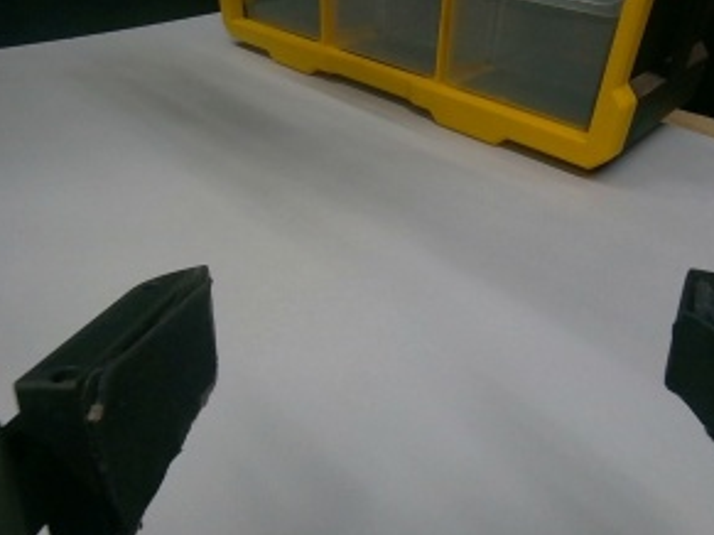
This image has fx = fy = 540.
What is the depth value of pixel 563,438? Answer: 17.7 cm
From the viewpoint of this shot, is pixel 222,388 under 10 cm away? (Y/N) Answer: N
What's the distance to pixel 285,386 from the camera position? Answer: 19.6 cm
